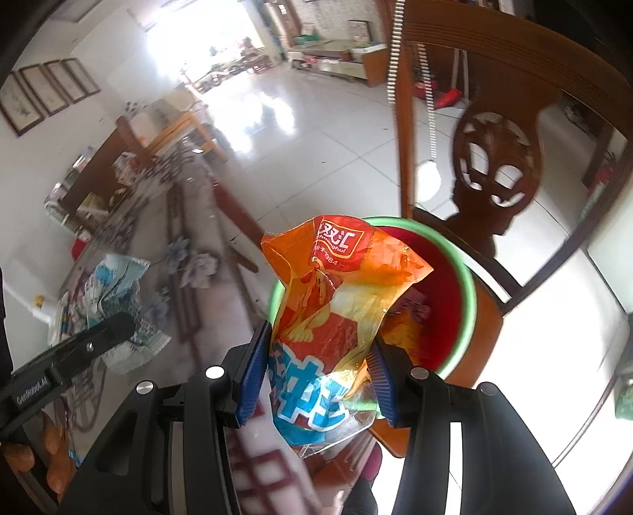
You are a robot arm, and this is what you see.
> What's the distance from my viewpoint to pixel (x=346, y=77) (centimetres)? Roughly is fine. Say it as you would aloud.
Two hundred five centimetres.
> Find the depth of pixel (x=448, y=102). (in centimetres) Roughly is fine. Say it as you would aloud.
One hundred twenty-eight centimetres.
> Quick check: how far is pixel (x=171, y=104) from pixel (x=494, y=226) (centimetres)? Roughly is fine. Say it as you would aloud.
Three hundred forty-three centimetres.
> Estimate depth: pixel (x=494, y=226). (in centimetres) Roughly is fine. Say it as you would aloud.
Thirty-five centimetres.
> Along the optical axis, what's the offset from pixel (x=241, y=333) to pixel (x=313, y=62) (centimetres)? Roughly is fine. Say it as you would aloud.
Two hundred centimetres.
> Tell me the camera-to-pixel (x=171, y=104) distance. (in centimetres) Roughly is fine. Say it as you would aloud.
Two hundred fourteen centimetres.
